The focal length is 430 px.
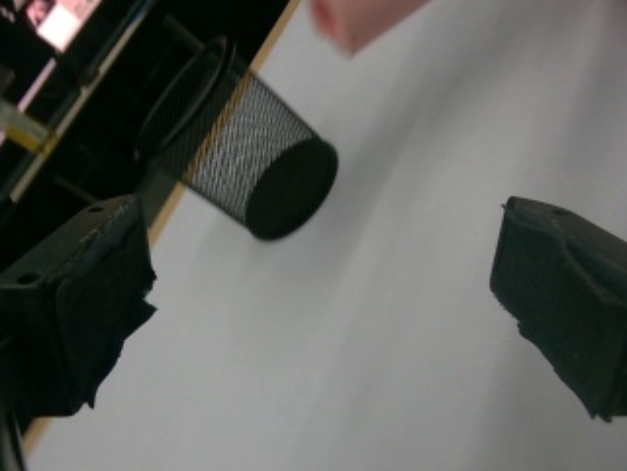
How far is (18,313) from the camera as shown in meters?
0.06

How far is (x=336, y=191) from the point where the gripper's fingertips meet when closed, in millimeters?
164

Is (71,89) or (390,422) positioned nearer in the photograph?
(390,422)

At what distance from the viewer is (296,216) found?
10.95 inches

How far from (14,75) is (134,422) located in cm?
154.7

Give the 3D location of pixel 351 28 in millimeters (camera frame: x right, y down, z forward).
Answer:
(16, -85, 176)

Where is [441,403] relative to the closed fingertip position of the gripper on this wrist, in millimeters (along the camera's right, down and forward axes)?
(43, 60, 48)

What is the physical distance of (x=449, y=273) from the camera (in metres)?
0.19

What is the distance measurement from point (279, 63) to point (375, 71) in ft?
0.59

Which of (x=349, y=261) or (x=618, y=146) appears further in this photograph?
(x=349, y=261)

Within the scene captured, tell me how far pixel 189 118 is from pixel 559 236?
0.19 meters

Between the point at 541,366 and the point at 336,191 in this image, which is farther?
the point at 336,191

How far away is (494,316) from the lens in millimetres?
164

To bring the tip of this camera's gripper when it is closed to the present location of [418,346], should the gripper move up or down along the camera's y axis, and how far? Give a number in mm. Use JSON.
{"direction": "down", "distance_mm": 44}

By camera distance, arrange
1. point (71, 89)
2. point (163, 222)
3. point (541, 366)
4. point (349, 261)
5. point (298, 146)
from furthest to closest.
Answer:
point (71, 89), point (163, 222), point (298, 146), point (349, 261), point (541, 366)

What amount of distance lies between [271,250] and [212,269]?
0.221 feet

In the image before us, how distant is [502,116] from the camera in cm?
21.3

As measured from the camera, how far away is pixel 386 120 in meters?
0.28

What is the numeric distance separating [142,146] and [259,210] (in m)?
0.08

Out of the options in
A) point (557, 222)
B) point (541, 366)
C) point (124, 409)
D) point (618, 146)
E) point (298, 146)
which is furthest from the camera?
point (124, 409)

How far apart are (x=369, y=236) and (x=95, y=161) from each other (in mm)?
1680

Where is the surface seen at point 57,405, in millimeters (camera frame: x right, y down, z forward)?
(-42, 28, 68)

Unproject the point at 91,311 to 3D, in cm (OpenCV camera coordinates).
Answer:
(-3.9, 1.3, 7.3)

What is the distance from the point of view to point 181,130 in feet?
0.73

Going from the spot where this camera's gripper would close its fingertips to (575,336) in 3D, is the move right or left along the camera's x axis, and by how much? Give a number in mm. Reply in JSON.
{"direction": "right", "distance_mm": 40}

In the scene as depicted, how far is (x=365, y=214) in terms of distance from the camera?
9.60 inches

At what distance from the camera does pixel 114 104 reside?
5.601ft
